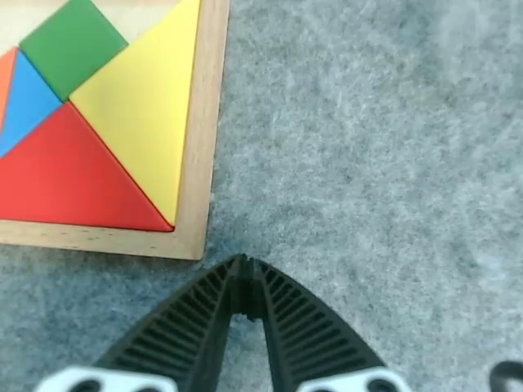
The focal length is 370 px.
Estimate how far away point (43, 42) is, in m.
0.150
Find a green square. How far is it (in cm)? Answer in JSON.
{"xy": [72, 45], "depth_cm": 14.8}
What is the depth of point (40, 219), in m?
0.139
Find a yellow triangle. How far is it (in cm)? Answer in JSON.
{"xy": [148, 107], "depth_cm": 14.1}
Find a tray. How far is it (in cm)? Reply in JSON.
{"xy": [205, 163], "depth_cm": 14.2}
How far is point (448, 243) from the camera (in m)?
0.132
